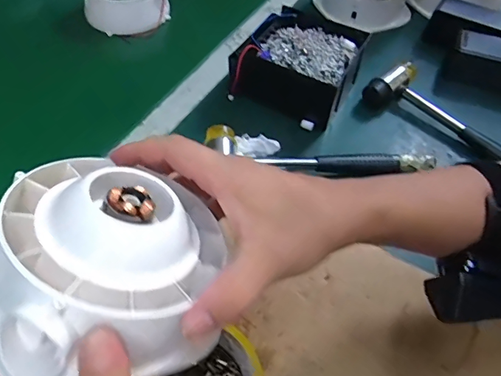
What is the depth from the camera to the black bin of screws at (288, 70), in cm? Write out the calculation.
Edge pixels: (239, 45), (347, 91)
Actual size across the view ≈ 14.9 cm
Size in the image = √((347 - 239)² + (91 - 45)²) = 117 px
Focal length ≈ 440 px
Depth = focal length · actual size / size in the image = 440 · 14.9 / 117 = 56.0 cm
